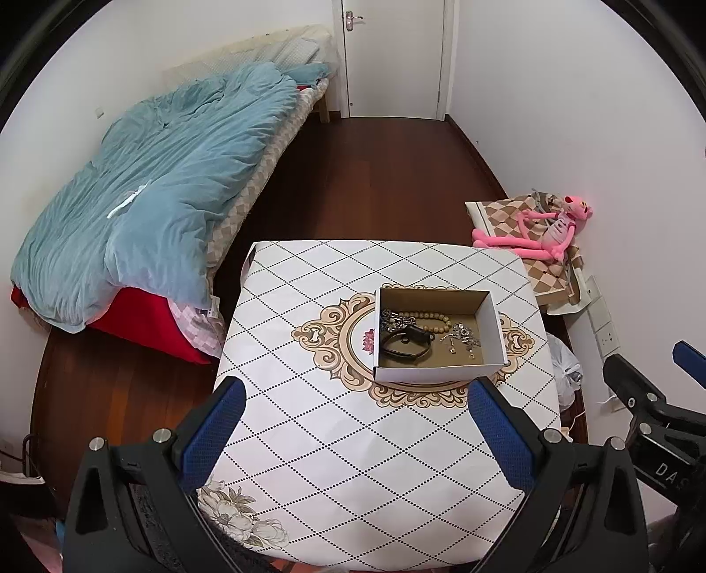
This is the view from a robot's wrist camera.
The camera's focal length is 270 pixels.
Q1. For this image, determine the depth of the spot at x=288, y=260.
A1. 52.7 cm.

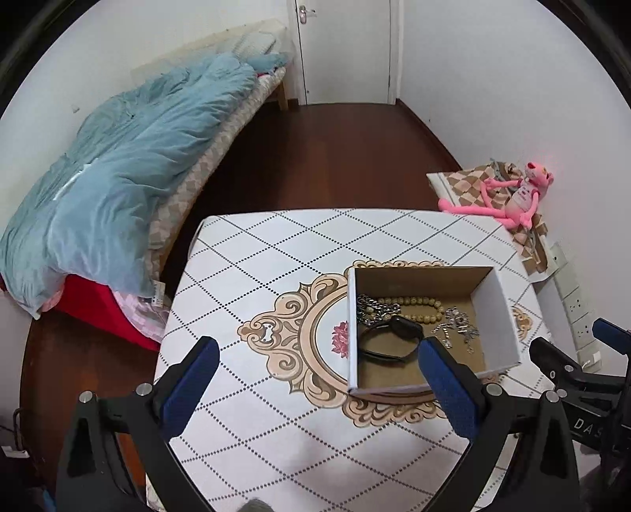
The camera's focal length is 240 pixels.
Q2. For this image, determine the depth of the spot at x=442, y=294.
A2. 28.2 cm.

